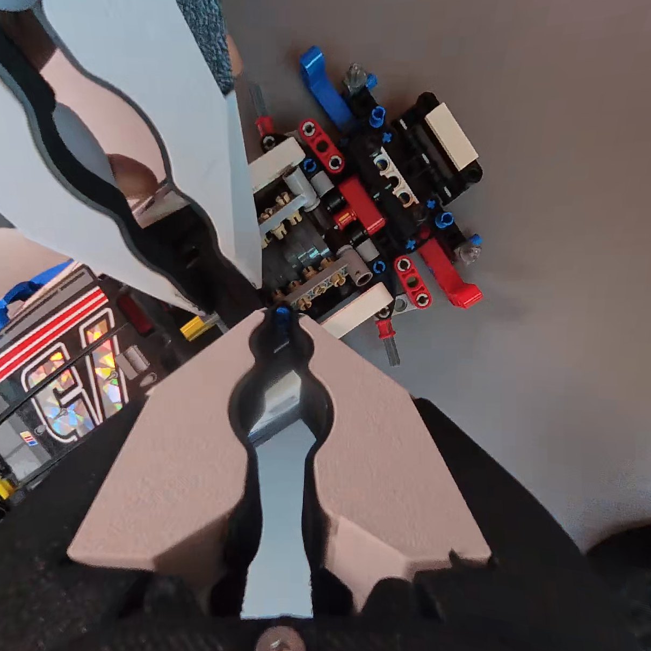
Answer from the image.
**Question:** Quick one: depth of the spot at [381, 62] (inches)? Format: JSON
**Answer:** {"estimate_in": 7.8}

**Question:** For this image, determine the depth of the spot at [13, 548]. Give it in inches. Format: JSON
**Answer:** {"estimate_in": 2.3}

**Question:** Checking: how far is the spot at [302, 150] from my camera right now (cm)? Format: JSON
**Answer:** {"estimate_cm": 16.7}

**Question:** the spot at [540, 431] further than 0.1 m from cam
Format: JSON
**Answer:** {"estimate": true}

